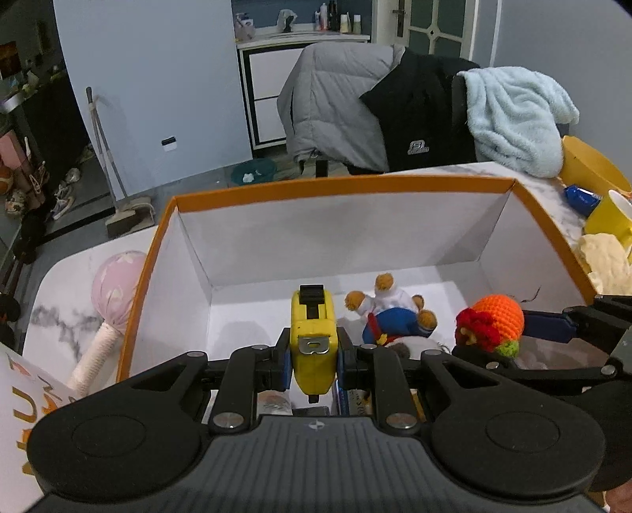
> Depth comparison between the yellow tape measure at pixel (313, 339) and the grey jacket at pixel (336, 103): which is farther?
the grey jacket
